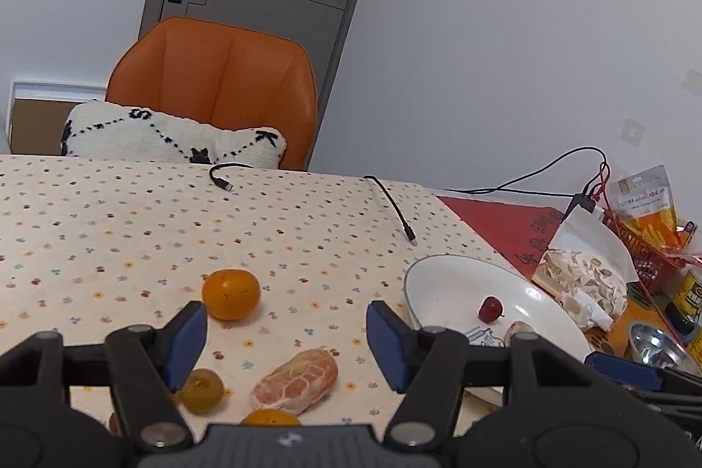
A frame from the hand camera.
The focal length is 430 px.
### If the large orange at x=231, y=292 were pushed to the red basket at x=651, y=266, would it move closer to the viewer or farther from the viewer?
Farther.

### If the dark red fruit at x=492, y=308 stays put, which way does the red basket at x=651, y=266 go to reach it, right or left?
Left.

### Taking the red basket at x=651, y=266 as the reference, is the white plate at x=447, y=290 closer or farther from the camera's point of view?
Closer.

### Relative to the red basket at x=651, y=266, is the dark red fruit at x=492, y=308 farther from or closer to the camera?
Closer.

